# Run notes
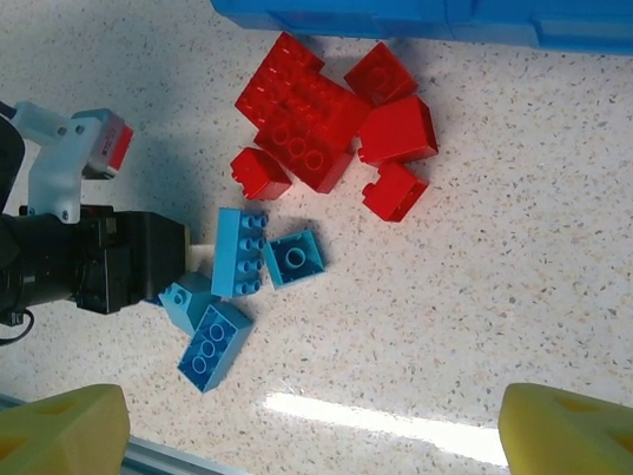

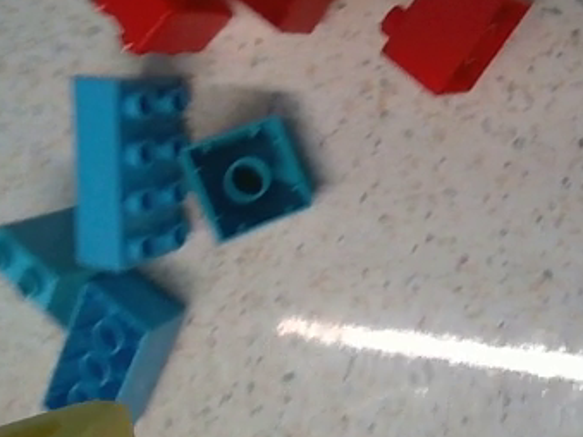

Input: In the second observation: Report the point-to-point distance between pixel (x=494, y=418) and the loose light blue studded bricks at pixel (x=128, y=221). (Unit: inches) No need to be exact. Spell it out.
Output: five inches
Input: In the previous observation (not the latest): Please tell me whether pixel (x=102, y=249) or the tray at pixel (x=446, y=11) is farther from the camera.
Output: pixel (x=102, y=249)
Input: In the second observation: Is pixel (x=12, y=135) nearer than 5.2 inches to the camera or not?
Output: no
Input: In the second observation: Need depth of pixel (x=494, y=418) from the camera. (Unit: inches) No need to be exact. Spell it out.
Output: eight inches
